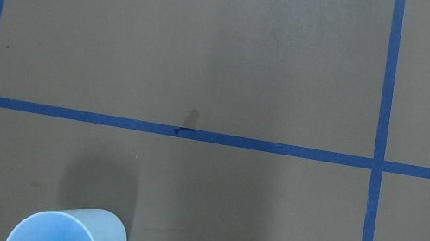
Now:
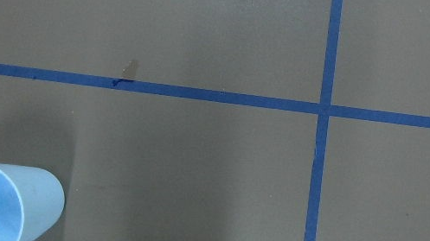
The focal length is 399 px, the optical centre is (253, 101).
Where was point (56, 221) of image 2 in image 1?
out of view
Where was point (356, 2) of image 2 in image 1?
[411, 59]
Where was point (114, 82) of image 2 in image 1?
[176, 130]
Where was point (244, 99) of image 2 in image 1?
[299, 152]
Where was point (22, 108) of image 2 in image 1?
[91, 152]
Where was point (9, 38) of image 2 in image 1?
[80, 85]
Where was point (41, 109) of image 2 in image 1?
[108, 153]
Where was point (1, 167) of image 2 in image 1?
[75, 214]
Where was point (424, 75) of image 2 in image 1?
out of view
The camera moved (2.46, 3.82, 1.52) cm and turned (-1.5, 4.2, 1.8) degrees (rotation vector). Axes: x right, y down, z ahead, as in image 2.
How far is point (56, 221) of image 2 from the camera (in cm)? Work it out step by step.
Same point in image 1: out of view, so can't triangulate
Depth ≈ 34.6 cm
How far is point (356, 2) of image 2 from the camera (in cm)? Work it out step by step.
Same point in image 1: (411, 59)
Lens distortion: small
With the camera's turn undone = (411, 59) rotated by (1.5, -4.2, -1.8) degrees = (377, 45)
Disparity in y = 45 - 2 = 43 px
Pixels from centre = 45 - 101 = -56 px
Depth = (focal length * move down - pixels from centre * move ahead) / disparity = (399 * 3.82 - (-56) * 1.52) / 43 = (1524.18 - (-85.12)) / 43 = 1609.3 / 43 = 37.4 cm
